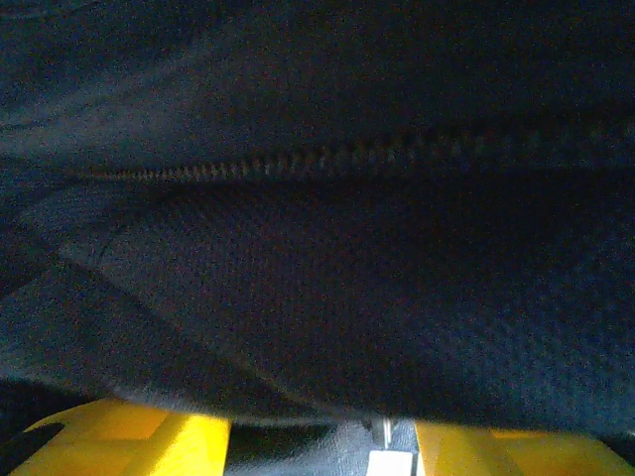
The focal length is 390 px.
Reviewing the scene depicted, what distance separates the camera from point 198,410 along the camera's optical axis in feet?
0.219

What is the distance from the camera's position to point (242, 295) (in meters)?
0.066

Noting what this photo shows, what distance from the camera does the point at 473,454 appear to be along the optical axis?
0.063 meters

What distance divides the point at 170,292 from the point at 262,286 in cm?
1.9

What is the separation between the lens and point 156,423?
6.9 centimetres

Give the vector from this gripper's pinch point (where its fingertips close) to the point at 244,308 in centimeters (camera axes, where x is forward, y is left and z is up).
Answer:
(-2.8, 1.3, 2.3)

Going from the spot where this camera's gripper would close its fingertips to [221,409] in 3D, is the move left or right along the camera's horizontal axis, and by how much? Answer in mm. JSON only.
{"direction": "left", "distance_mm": 18}

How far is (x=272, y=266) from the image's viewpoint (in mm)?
66

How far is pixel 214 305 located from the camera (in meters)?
0.068

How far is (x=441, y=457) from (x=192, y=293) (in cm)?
5.8

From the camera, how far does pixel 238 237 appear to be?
0.069 metres

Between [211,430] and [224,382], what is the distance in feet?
0.045

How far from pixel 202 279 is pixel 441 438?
5.6cm

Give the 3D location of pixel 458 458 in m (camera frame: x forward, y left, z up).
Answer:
(0.069, -0.025, -0.038)

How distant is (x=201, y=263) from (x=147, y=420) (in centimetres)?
3.0

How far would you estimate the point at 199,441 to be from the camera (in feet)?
0.227

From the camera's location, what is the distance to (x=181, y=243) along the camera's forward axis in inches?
2.86

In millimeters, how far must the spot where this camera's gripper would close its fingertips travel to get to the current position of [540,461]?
48

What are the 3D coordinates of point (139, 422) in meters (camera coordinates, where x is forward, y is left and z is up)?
(0.069, 0.031, -0.033)

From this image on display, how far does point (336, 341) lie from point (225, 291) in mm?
21

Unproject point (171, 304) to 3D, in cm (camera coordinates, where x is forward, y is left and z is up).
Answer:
(7.2, 2.6, -1.2)
